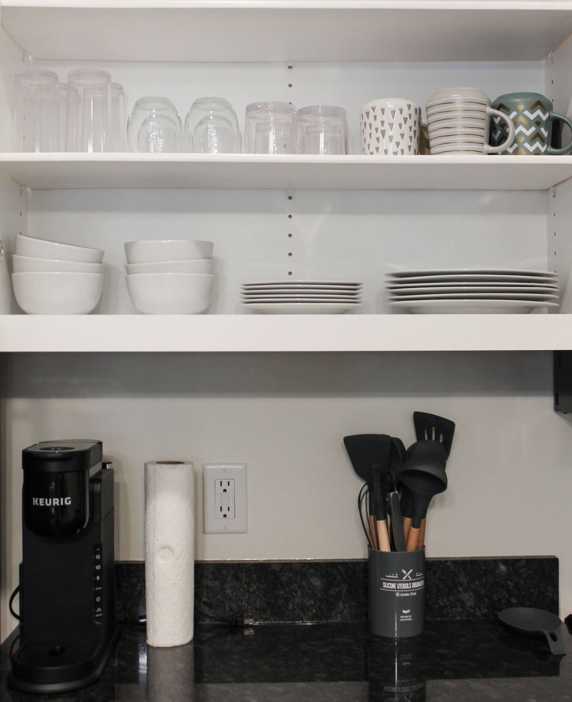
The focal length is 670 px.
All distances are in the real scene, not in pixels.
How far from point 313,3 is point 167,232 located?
0.50 metres

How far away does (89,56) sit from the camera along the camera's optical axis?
51.1 inches

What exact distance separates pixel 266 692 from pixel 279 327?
58 centimetres

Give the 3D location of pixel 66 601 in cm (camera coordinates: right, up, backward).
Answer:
(-37, -42, -113)

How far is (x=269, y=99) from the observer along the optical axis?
133 centimetres

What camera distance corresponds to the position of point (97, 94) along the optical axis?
3.84ft

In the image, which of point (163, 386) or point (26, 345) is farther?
point (163, 386)

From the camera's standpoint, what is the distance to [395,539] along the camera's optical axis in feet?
4.11

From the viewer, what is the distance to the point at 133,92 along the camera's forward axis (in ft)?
4.33

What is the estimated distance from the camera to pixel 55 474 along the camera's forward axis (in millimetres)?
1078

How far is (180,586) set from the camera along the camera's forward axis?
1.20 m

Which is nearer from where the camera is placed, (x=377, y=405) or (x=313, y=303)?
(x=313, y=303)

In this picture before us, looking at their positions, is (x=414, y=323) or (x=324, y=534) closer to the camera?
(x=414, y=323)

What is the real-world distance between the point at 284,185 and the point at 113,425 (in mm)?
583

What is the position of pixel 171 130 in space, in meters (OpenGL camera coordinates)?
(-0.20, 0.39, -1.18)

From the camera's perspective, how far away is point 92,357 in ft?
4.35

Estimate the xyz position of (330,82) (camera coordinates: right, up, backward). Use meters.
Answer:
(0.09, 0.54, -1.33)

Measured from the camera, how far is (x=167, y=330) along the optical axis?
1068 mm

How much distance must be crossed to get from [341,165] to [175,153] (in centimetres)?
28

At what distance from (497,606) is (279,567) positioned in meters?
0.44

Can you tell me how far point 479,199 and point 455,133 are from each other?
0.75 ft
